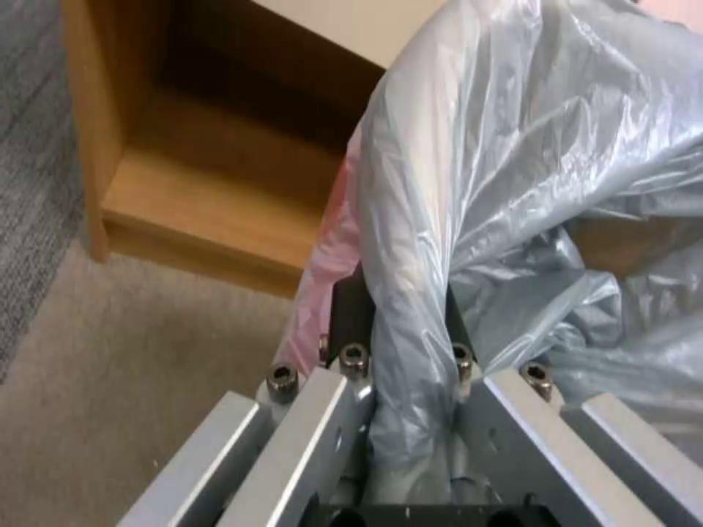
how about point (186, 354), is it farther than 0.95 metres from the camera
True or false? False
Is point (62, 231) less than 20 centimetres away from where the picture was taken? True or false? False
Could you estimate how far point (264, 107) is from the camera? I'd say 54.2 centimetres.
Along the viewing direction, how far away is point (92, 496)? I'd say 31.0 centimetres.
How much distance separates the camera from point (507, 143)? Maybe 14.6 centimetres.
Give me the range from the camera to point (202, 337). Roughly 41.4 centimetres.
